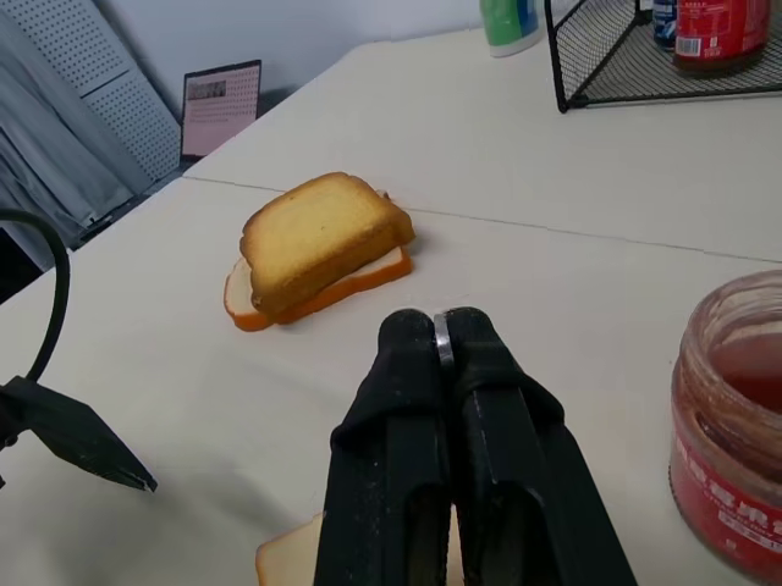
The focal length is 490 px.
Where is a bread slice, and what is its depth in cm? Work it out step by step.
Location: (330, 226)
Edges: (252, 272), (381, 197)
Size in the image = sqrt((381 - 252)**2 + (272 - 197)**2) = 149 px
True size ~ 10.3 cm
Depth = focal length * true size / size in the image = 490 * 10.3 / 149 = 33.9 cm
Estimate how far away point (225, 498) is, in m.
0.235
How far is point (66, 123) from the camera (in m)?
1.333
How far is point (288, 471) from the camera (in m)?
0.233
